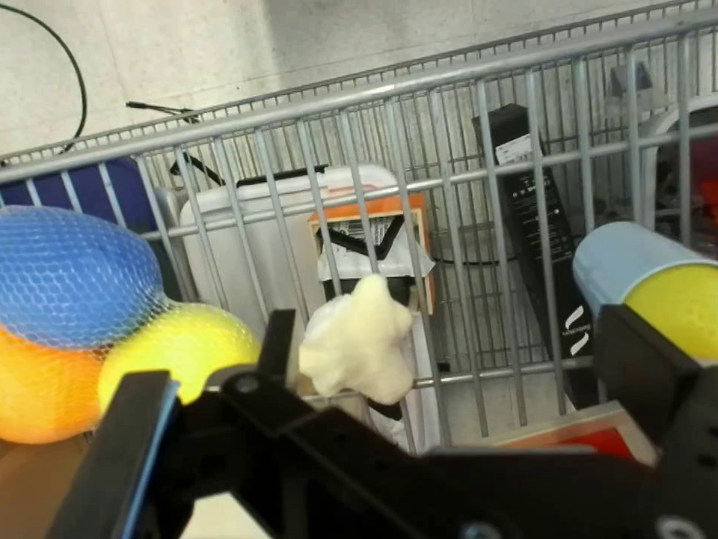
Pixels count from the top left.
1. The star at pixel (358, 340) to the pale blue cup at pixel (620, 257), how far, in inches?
4.5 inches
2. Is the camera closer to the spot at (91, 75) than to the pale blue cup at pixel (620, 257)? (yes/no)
no
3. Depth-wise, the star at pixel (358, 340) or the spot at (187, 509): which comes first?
the spot at (187, 509)
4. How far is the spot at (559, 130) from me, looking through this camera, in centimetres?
88.4 centimetres
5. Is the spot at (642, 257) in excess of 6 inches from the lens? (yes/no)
yes
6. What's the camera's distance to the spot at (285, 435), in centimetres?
9.2 centimetres
